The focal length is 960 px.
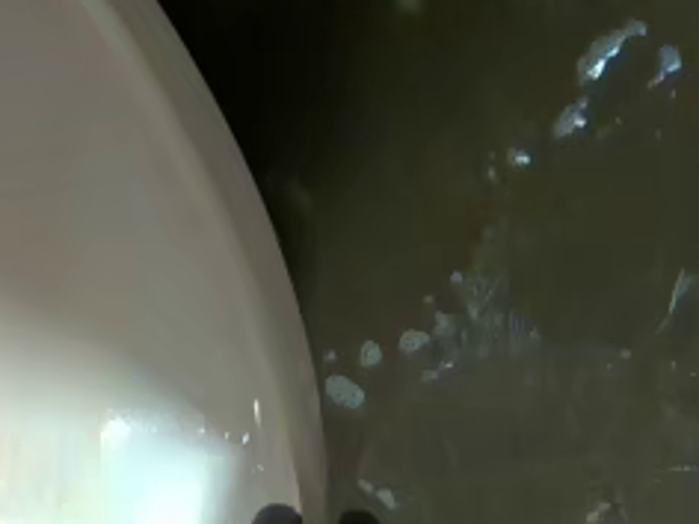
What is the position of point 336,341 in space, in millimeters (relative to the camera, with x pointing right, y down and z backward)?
(-2, 9, -117)

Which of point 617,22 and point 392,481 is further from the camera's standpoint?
point 392,481

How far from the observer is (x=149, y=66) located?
10.1 cm

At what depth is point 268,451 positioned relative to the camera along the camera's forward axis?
0.116 metres

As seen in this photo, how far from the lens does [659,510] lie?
11.7 centimetres

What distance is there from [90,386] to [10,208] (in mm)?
23

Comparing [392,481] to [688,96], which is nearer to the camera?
[688,96]

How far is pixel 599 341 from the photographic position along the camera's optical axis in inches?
4.28

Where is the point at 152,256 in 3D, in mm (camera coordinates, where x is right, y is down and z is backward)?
(-22, -1, -108)

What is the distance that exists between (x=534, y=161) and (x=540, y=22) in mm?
15

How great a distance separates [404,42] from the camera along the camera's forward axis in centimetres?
9.9

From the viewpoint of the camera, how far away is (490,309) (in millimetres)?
110

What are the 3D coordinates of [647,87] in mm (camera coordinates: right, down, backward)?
(29, -17, -95)

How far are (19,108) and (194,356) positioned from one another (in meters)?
0.034

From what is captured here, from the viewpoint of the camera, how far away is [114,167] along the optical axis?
10.5 cm

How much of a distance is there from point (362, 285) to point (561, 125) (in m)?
0.030

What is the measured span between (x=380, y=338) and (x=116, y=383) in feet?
0.104

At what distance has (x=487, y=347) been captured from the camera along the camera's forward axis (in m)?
0.112

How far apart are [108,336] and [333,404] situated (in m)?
0.029

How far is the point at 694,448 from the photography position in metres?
0.112
